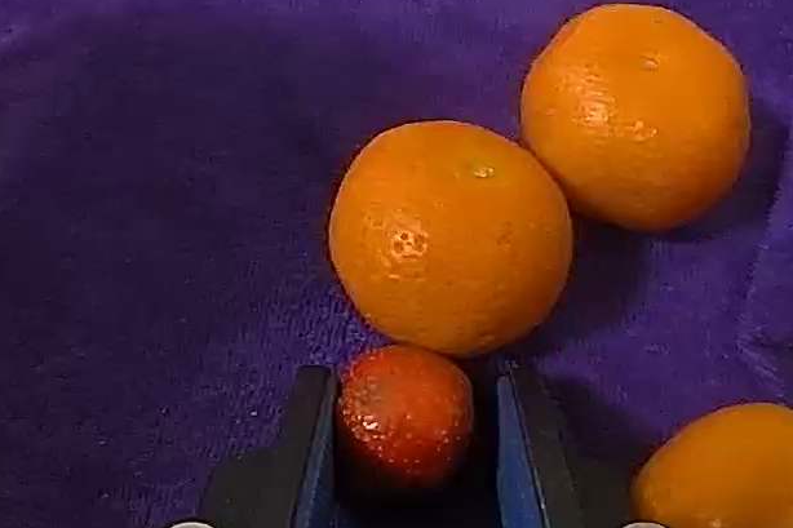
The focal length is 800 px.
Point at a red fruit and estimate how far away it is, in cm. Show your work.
Pixel: (404, 403)
Edges: (404, 346), (404, 492)
Size in the image = 492 - 346 = 146 px
Physical size ≈ 2.1 cm
Distance from the camera = focal length * physical size / size in the image = 800 * 2.1 / 146 = 11.5 cm
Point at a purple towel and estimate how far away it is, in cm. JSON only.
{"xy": [10, 350], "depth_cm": 13.5}
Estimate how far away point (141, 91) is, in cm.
17.8
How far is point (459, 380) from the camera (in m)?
0.11
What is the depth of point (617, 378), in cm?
12.8
